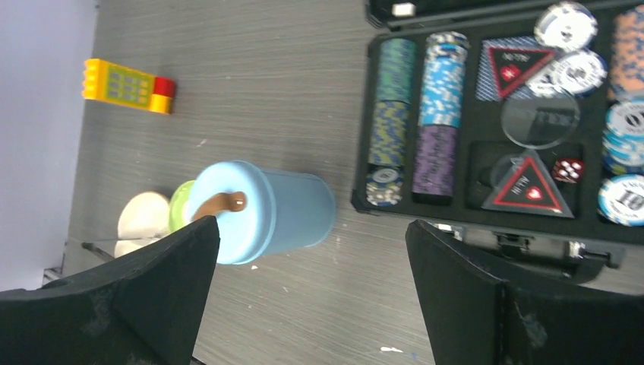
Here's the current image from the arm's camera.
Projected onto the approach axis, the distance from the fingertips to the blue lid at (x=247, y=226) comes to 9.2 cm.
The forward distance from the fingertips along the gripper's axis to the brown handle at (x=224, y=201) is 10.9 cm.
